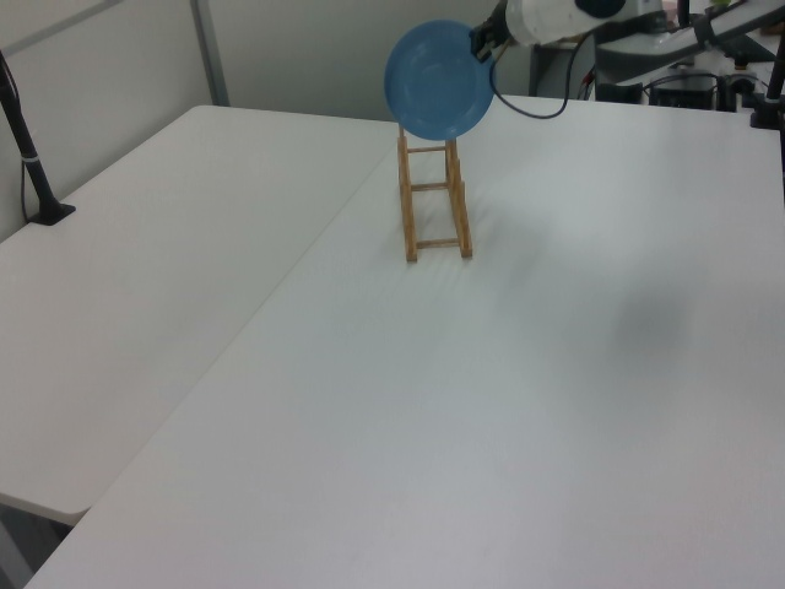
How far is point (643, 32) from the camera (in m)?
1.013
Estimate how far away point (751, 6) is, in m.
0.919
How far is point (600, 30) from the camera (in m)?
1.041
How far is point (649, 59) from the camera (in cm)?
101.9
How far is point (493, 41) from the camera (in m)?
1.165
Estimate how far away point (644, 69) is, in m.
1.028
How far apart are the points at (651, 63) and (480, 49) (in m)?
0.281
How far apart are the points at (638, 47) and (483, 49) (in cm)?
25.6
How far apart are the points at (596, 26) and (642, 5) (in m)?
0.086
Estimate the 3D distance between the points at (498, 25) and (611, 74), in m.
0.192
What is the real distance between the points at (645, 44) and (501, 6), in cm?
23.3
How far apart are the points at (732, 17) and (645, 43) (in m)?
0.113
